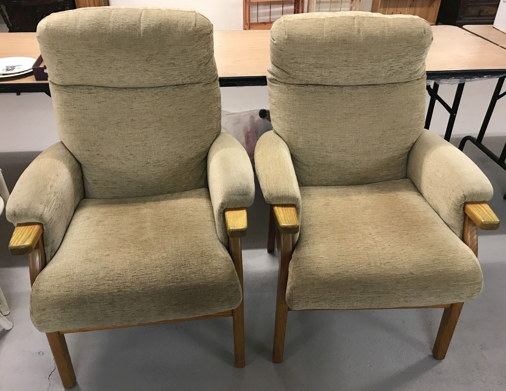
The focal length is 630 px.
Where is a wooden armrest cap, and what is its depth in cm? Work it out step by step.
Pixel: (481, 215)
Edge pixels: (465, 202), (498, 227)
Apparent span = √((498 - 465)² + (227 - 202)²) = 41 px
Actual span ≈ 10.3 cm
Distance = focal length · actual span / apparent span = 630 · 10.3 / 41 = 158.3 cm
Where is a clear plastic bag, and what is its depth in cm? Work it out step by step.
Pixel: (247, 127)
Edge pixels: (221, 122), (272, 129)
Apparent span = √((272 - 221)² + (129 - 122)²) = 51 px
Actual span ≈ 20.0 cm
Distance = focal length · actual span / apparent span = 630 · 20.0 / 51 = 247.1 cm
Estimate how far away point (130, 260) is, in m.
1.57
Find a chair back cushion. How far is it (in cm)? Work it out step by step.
Pixel: (134, 96)
Edge pixels: (96, 8), (173, 191)
Apparent span = √((173 - 96)² + (191 - 8)²) = 199 px
Actual span ≈ 56.1 cm
Distance = focal length · actual span / apparent span = 630 · 56.1 / 199 = 177.6 cm
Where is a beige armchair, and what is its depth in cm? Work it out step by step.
Pixel: (131, 180)
Edge pixels: (70, 386), (134, 10)
Apparent span = √((134 - 70)² + (386 - 10)²) = 381 px
Actual span ≈ 103.5 cm
Distance = focal length · actual span / apparent span = 630 · 103.5 / 381 = 171.1 cm
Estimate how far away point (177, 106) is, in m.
1.80
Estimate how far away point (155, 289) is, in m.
1.52
